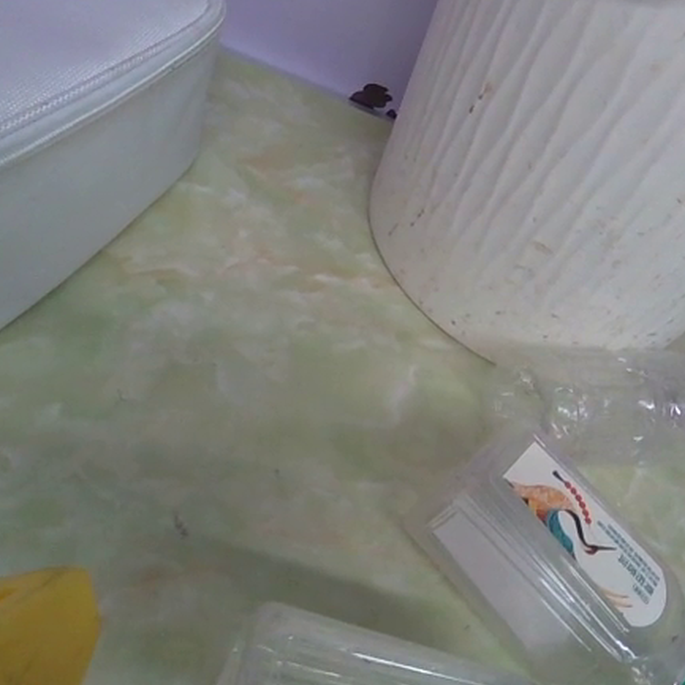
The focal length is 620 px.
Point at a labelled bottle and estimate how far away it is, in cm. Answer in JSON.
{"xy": [538, 551], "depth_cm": 22.4}
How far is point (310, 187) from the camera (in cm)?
38.8
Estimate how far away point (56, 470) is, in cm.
23.2
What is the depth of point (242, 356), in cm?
29.5
